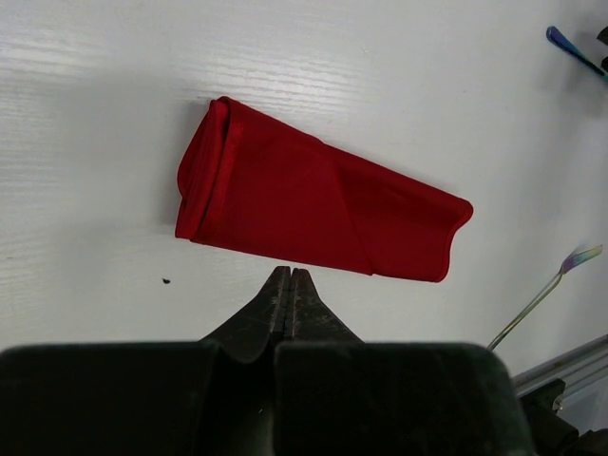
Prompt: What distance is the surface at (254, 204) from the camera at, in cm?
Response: I'd estimate 23.4 centimetres.

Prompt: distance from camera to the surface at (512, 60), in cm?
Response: Roughly 33.0 centimetres.

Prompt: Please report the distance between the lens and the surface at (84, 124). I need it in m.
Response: It's roughly 0.192 metres from the lens.

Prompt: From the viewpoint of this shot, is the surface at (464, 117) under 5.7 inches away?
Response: no

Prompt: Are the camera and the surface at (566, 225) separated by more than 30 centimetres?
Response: yes

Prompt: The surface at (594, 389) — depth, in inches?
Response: Around 26.9 inches.

